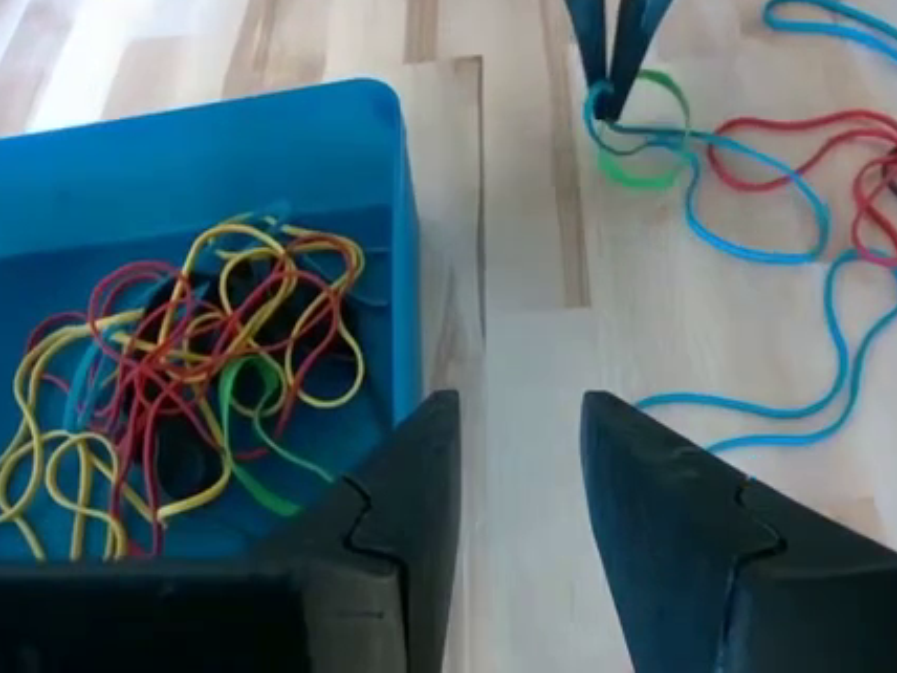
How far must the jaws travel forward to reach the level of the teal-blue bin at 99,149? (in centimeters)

Roughly 19.7 centimeters.

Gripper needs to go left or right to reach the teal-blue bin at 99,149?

Left.

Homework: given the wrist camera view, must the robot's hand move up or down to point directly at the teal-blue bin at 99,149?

Up.

